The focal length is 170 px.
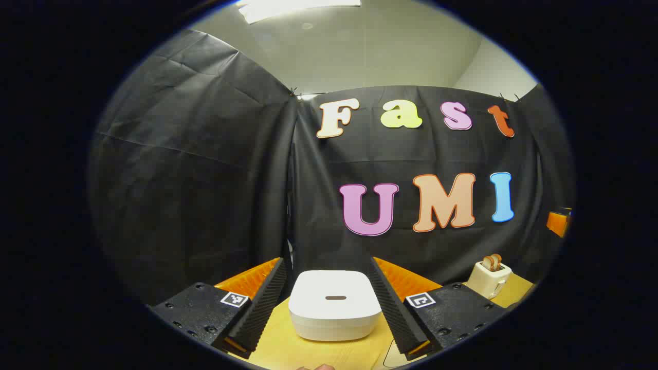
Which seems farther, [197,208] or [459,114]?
[459,114]

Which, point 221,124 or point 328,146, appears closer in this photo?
point 221,124

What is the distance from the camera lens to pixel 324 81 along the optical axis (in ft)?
4.093

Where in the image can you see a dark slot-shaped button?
[335, 297]

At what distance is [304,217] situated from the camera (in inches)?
35.11

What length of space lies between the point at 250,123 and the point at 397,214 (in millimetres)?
873

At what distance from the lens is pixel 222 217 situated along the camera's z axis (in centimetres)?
50.1

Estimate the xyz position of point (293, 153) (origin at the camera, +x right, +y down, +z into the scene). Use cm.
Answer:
(-22.9, -23.3, 97.6)

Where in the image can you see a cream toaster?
(489,278)

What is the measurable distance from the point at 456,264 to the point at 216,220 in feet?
3.701

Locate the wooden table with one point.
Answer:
(288,347)

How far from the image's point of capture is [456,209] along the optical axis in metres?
0.634

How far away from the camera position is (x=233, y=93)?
532mm

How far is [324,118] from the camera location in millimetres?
1002

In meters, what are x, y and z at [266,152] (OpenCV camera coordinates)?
(-0.332, -0.203, 0.780)

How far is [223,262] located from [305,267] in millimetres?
496

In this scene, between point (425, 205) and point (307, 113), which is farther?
point (307, 113)

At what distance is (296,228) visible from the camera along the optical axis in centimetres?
86.6

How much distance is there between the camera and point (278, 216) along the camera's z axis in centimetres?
80.0

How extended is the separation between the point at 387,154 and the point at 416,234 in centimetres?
48.8
